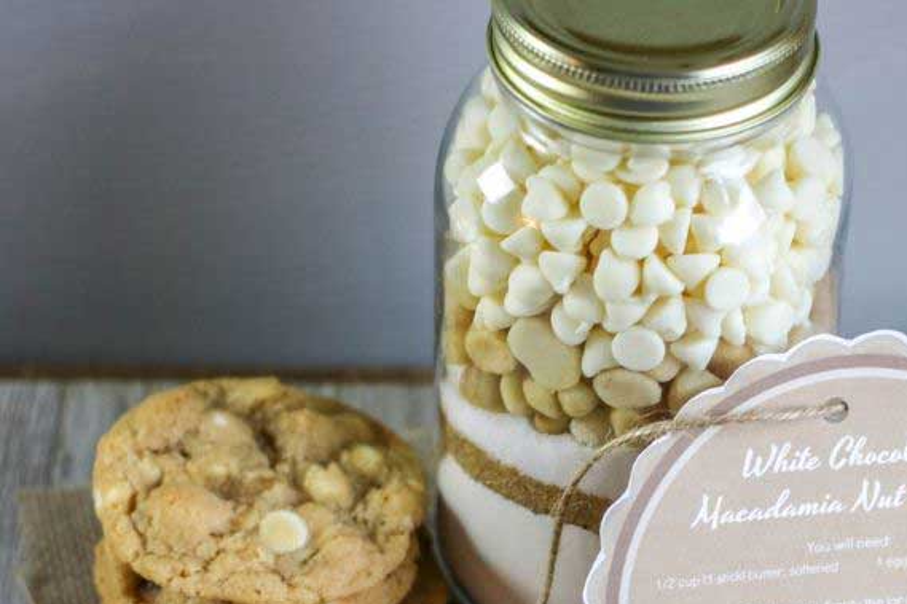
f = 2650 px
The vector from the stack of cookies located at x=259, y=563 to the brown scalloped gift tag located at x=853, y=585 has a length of five inches.
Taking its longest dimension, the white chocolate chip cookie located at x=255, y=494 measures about three inches.
